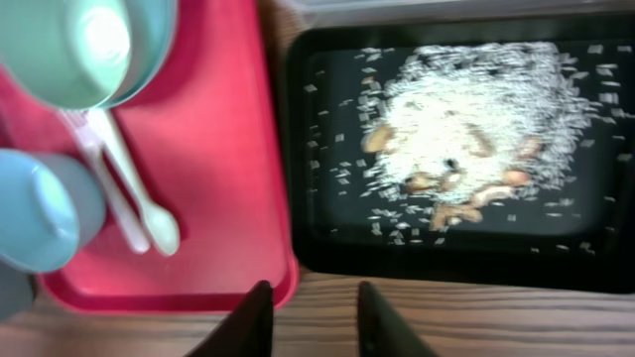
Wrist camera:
What's the remaining forward stroke to the black tray located at 486,254 (cm)?
15.0 cm

What's the fingertip-to-target distance if the target is the cup located at 52,198 (cm)?
36.9 cm

How should I move, left or right, to get my gripper in line with the black tray located at 486,254?
right

What left-right shift would put the TCP in line with the white plastic utensil located at 157,218 (cm)?
left by 15.3 cm

Is the white plastic utensil located at 157,218 still farther away than 10 cm along the line the tool tip is pointing? Reply YES or NO.
YES

